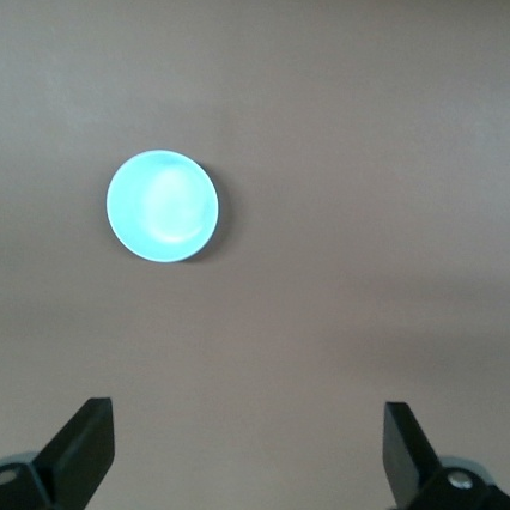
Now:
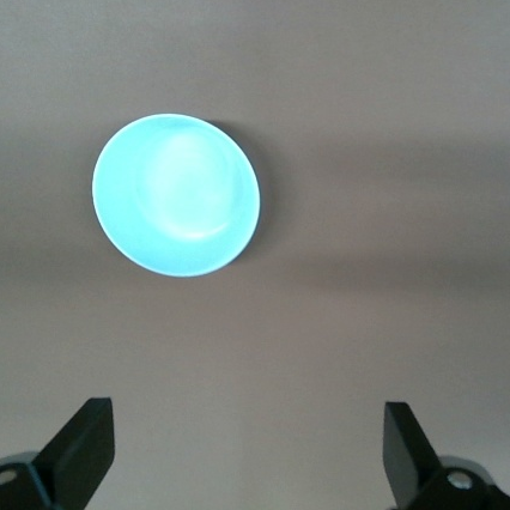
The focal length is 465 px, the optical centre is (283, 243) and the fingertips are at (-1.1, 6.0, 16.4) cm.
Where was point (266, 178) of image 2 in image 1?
[225, 200]
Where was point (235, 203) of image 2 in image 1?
[203, 217]
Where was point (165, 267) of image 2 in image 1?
[147, 254]
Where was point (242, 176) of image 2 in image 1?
[209, 198]
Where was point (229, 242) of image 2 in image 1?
[195, 241]
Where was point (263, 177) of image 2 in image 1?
[224, 201]
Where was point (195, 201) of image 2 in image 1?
[175, 214]
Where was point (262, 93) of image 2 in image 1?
[227, 146]
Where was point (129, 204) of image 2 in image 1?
[129, 210]
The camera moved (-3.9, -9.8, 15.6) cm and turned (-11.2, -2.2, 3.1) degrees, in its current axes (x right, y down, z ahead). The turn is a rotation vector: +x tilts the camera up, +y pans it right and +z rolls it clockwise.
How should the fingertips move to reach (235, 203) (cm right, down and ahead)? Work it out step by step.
Match in image 1: (203, 217)
Lens distortion: small
With the camera's turn undone = (203, 217) rotated by (11.2, 2.2, -3.1) degrees = (215, 128)
Parallax in y = 128 - 203 = -75 px
Pixels from centre = 128 - 243 = -115 px
Depth = (focal length * move down - pixels from centre * move ahead) / parallax = (465 * (-9.8) - (-115) * 15.6) / (-75) = (-4557 - (-1794)) / (-75) = -2763 / (-75) = 36.8 cm
Right of the camera = (x - centre x) * depth / focal length = (235 - 283) * 36.8 / 465 = -3.8 cm
Down from the camera = (y - centre y) * depth / focal length = (203 - 243) * 36.8 / 465 = -3.2 cm
Offset = (right, down, depth) - fingertips = (-3.8, -3.2, 36.8) - (-1.1, 6.0, 16.4) = (-2.7, -9.2, 20.4) cm
Between the fingers? no
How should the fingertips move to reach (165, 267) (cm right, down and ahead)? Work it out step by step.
Match in image 1: (147, 254)
Lens distortion: small
With the camera's turn undone = (147, 254) rotated by (11.2, 2.2, -3.1) degrees = (163, 170)
Parallax in y = 170 - 267 = -97 px
Pixels from centre = 170 - 243 = -73 px
Depth = (focal length * move down - pixels from centre * move ahead) / parallax = (465 * (-9.8) - (-73) * 15.6) / (-97) = (-4557 - (-1138.8)) / (-97) = -3418.2 / (-97) = 35.2 cm
Right of the camera = (x - centre x) * depth / focal length = (165 - 283) * 35.2 / 465 = -8.9 cm
Down from the camera = (y - centre y) * depth / focal length = (267 - 243) * 35.2 / 465 = 1.8 cm
Offset = (right, down, depth) - fingertips = (-8.9, 1.8, 35.2) - (-1.1, 6.0, 16.4) = (-7.8, -4.2, 18.8) cm
Between the fingers? no
